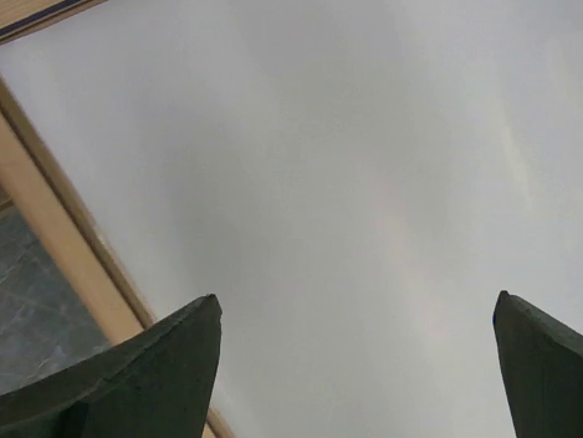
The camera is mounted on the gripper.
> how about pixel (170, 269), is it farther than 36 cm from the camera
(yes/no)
no
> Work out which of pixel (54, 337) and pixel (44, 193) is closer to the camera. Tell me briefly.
Pixel (44, 193) is closer.
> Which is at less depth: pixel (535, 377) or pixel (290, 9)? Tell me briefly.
Pixel (535, 377) is closest.
